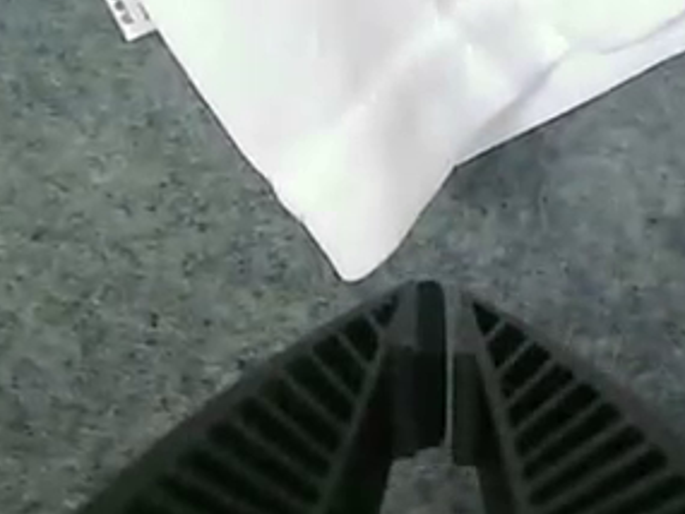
the surface at <681, 224> or the surface at <380, 347> farther away ... the surface at <681, 224>
the surface at <525, 166> or the surface at <92, 479> farther away ... the surface at <92, 479>
depth to the surface at <609, 128> ... 183 mm
the surface at <429, 166> depth (from camera) ... 190 mm
measured distance the surface at <609, 128> to the surface at <681, 224> ... 23 mm
the surface at <150, 222> depth estimate ... 210 mm
